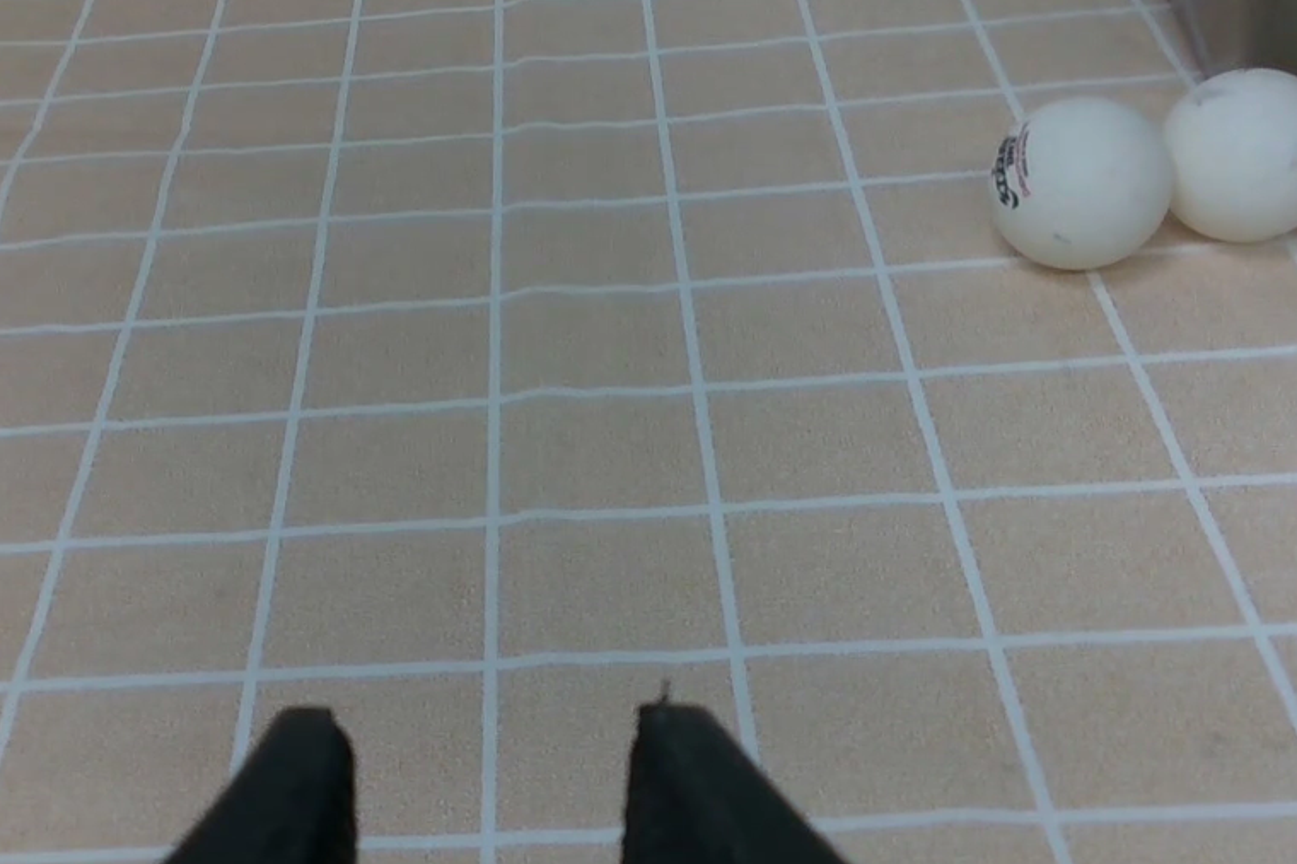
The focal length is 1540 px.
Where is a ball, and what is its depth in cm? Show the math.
Position in the image: (1250, 130)
Opposite edges: (1246, 68), (1266, 240)
Apparent size = √((1266 - 1246)² + (240 - 68)²) = 173 px
True size ≈ 3.9 cm
Depth = focal length · true size / apparent size = 1540 · 3.9 / 173 = 34.7 cm
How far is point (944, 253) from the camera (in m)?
0.383
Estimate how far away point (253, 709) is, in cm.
30.1
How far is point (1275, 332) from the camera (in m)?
0.349
